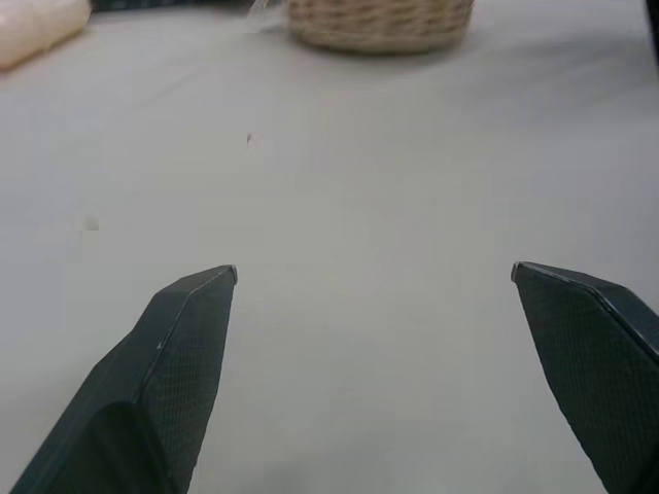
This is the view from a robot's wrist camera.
> Give the depth of point (170, 391) relative to the camera. (Unit: cm) Roughly is fine.
Depth: 6 cm.
> How far away does point (623, 477) sit from the point where this was shot (cm)? Roughly is fine.
Looks like 6 cm.
> Please tell me the depth of point (547, 274) as seen from the camera. (Unit: cm) Roughly is fine.
I'd say 9 cm.
> Please report the distance between the lens and point (167, 451). (Unit: cm) Roughly is fine.
Depth: 6 cm.
